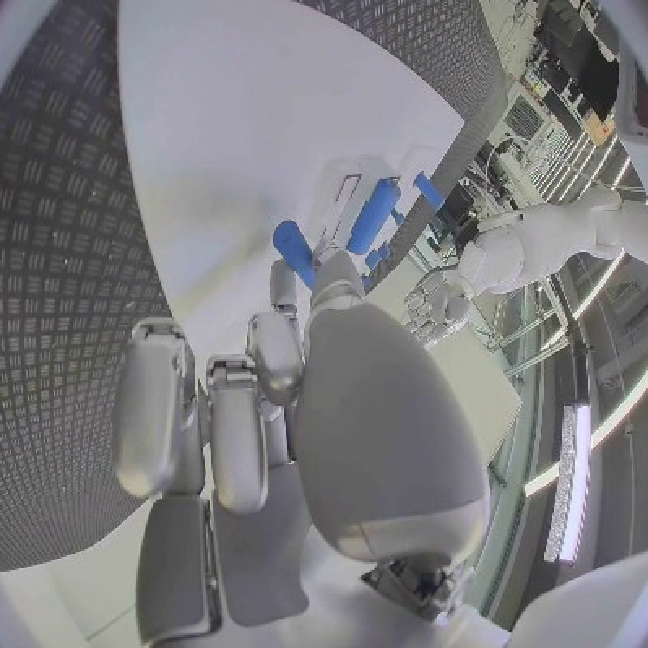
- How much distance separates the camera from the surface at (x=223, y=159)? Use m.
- 0.077m
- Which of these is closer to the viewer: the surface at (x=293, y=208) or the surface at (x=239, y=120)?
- the surface at (x=239, y=120)
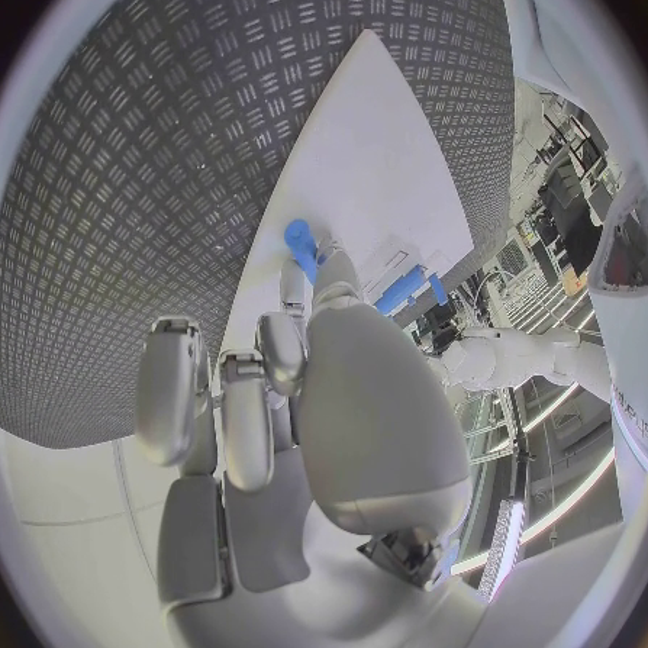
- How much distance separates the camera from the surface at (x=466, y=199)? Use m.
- 0.160m
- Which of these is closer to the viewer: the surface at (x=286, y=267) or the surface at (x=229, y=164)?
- the surface at (x=229, y=164)
